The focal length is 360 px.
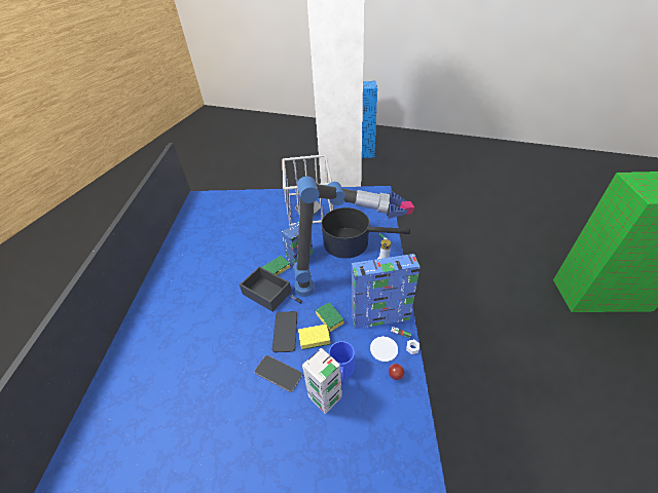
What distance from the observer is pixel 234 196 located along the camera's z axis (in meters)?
1.849

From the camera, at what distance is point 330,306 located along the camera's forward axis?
50.48 inches

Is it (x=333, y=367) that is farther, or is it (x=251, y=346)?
(x=251, y=346)

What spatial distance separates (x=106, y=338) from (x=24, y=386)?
1.038 ft

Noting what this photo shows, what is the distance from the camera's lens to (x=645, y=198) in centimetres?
161.4

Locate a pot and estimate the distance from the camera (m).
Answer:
(348, 228), 1.620 m

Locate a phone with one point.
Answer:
[279,373]

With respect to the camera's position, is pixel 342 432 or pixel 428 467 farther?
pixel 342 432

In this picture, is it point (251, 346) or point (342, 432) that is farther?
point (251, 346)

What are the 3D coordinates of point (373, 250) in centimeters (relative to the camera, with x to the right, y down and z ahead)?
(19.0, 1.5, 151.8)

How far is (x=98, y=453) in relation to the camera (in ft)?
3.255

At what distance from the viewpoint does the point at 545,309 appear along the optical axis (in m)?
2.179

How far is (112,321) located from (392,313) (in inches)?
38.40

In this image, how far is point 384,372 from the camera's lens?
112.3cm

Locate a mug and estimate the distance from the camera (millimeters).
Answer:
[342, 355], 1160 millimeters

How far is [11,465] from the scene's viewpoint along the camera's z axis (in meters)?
0.872

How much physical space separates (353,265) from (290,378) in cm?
40.5

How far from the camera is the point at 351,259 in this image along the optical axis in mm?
1485

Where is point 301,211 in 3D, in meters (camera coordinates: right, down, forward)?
(-0.084, -0.109, 1.105)

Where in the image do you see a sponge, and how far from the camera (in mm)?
(329, 316), 1250 mm

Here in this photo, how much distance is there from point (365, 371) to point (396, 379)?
10.0 cm
